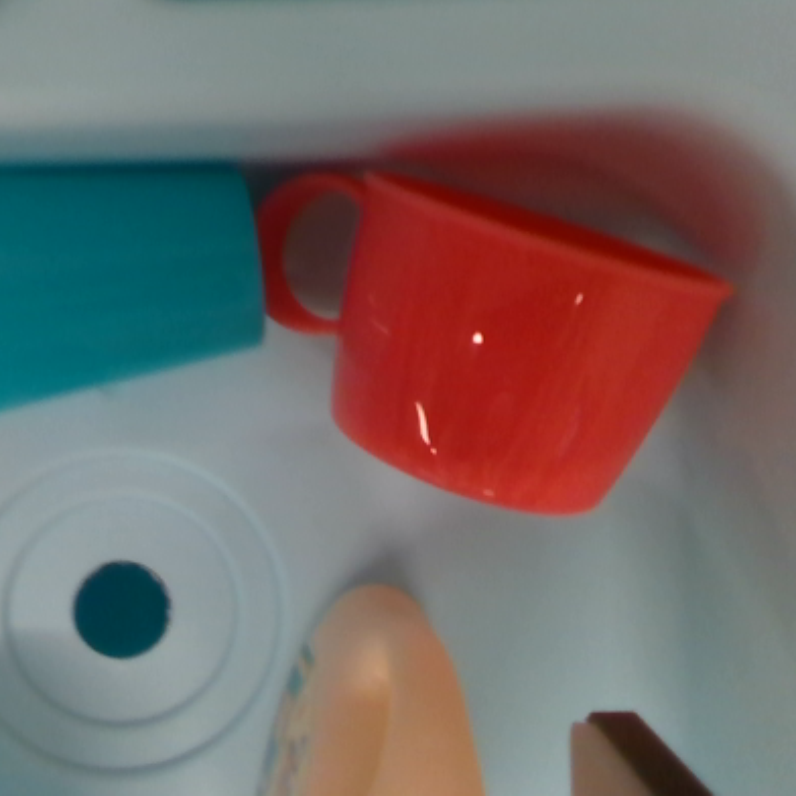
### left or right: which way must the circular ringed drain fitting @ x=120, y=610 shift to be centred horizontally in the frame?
Right

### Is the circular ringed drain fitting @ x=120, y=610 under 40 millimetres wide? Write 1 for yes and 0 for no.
0

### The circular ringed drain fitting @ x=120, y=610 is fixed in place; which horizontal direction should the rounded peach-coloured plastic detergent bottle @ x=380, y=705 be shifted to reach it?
Left

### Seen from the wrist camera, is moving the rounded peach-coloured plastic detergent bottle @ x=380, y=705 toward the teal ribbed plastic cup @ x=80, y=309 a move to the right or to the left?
Left

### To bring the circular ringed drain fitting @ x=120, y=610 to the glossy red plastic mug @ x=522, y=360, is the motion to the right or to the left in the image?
Right

